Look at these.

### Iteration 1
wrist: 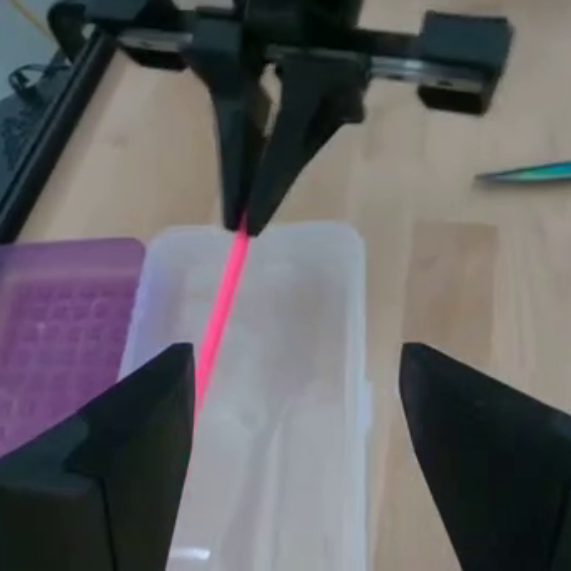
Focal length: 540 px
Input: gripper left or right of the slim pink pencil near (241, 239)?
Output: Right
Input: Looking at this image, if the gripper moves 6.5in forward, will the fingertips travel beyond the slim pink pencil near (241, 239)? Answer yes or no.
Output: Yes

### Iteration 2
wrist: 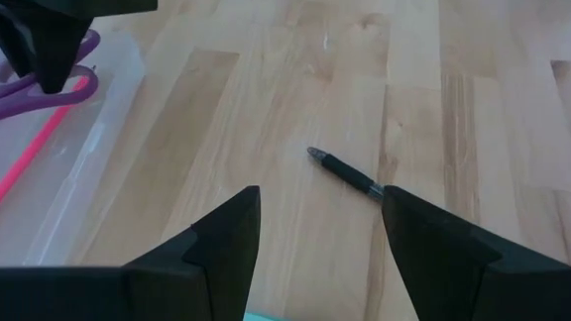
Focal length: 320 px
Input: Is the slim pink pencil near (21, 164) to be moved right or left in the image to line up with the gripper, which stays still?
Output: Right
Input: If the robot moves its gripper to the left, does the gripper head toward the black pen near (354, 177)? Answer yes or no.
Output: No
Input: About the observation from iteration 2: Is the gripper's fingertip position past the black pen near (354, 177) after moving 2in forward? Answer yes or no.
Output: No
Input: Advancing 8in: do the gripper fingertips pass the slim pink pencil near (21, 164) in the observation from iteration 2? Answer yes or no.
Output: Yes
